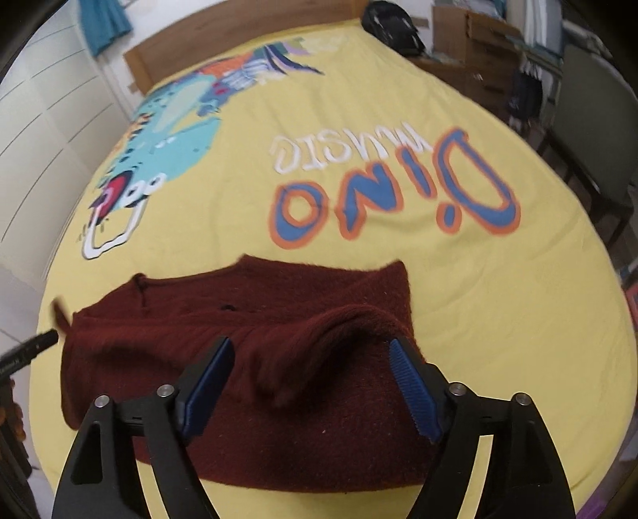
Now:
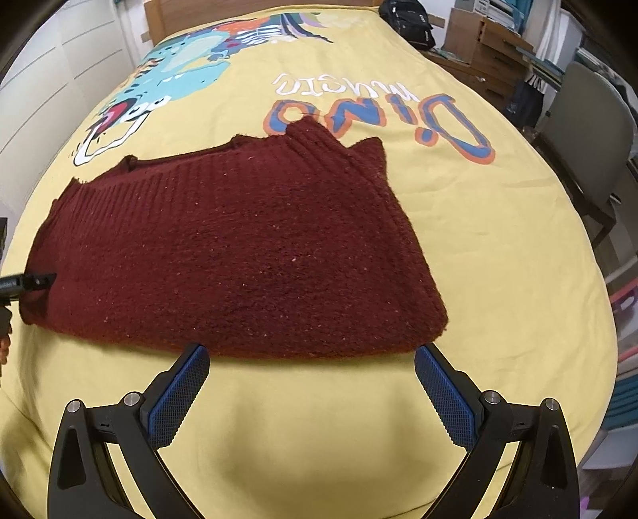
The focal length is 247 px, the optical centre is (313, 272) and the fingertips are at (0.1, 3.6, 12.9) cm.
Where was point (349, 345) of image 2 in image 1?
[378, 476]
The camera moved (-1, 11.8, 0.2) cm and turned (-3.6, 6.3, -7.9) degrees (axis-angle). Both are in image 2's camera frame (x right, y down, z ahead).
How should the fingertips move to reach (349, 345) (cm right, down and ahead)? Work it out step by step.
In image 1: (378, 476)
Lens distortion: too large to triangulate
Depth by eye ≈ 16.3 cm
Right of the camera ≈ 2.4 cm
Down from the camera ≈ 5.0 cm
Offset = (right, down, depth) - fingertips = (2.4, 5.0, 16.3) - (0.1, 3.6, 12.9) = (2.3, 1.4, 3.4) cm
Would closing now pinch that exact spot? no
